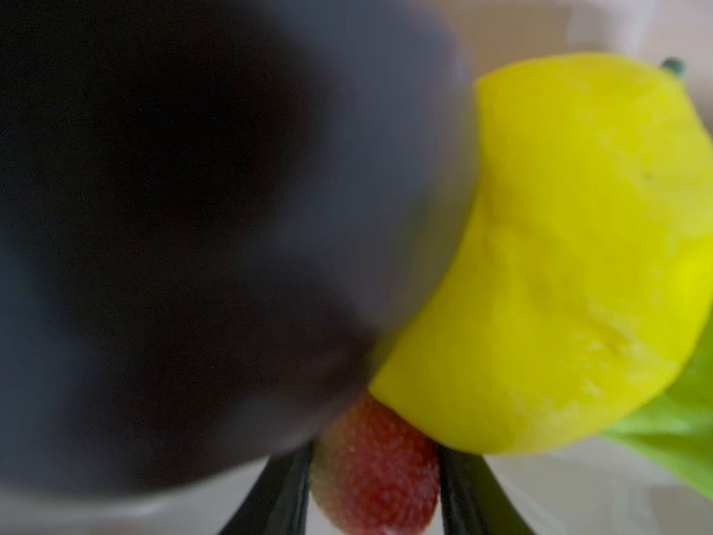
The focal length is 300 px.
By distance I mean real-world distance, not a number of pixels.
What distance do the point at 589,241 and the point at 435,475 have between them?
0.063 m

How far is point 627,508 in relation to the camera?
4.42 inches

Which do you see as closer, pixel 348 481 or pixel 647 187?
pixel 647 187

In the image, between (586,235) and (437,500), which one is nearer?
(586,235)

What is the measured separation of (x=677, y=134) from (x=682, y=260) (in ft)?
0.062

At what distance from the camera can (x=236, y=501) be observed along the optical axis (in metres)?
0.097

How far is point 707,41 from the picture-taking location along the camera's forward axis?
59 millimetres

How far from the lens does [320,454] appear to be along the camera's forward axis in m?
0.080

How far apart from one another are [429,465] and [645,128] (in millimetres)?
79

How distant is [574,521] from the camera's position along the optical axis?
4.61 inches

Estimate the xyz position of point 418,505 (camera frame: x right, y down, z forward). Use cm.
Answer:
(1.6, 5.5, 7.6)

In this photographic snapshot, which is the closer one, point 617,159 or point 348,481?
point 617,159

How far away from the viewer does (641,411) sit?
0.214 ft

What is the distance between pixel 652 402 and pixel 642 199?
1.79 inches

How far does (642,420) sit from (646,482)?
77 mm

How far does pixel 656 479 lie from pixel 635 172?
0.129 metres

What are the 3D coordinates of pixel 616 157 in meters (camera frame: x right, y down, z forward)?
(0.041, -0.016, 0.046)

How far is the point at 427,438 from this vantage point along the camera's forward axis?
0.078 meters

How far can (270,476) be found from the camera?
0.232 ft

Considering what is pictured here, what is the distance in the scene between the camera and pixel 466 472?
6.6 centimetres

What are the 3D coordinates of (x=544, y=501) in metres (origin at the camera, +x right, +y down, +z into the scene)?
(0.076, 0.088, 0.120)
